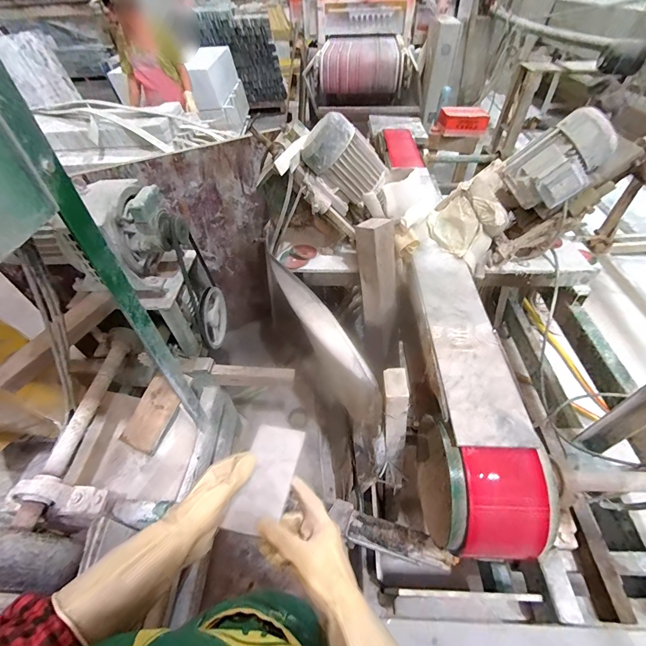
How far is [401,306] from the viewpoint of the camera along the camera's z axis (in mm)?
1012

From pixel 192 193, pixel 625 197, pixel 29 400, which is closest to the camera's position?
pixel 29 400

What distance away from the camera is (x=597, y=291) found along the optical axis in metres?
2.066

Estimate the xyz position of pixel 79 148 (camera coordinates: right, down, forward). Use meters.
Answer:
(-1.016, -0.730, 1.371)

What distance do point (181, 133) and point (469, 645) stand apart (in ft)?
7.219

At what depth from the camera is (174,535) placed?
14.81 inches

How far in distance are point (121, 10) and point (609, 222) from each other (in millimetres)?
3247

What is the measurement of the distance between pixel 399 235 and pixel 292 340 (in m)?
0.997

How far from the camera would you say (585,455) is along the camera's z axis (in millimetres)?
958

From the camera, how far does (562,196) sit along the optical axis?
856 mm

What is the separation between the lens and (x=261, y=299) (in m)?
1.696

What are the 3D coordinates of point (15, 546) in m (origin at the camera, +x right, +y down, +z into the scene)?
(-0.514, 0.374, 0.549)

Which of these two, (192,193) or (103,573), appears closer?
(103,573)

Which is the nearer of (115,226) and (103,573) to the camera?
(103,573)

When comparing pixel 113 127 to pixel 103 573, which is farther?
pixel 113 127

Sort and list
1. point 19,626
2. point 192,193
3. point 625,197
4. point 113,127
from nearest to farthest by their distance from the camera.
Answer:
1. point 19,626
2. point 192,193
3. point 113,127
4. point 625,197

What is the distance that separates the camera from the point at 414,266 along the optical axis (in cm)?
95.4

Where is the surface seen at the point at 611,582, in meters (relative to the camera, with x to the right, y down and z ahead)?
(0.625, 0.561, 0.712)

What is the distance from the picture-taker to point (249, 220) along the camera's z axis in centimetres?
136.6

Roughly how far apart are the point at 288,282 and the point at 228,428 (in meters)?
0.631

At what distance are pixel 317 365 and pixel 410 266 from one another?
0.699 m

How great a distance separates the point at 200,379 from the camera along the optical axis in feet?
3.506

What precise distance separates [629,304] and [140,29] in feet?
11.082
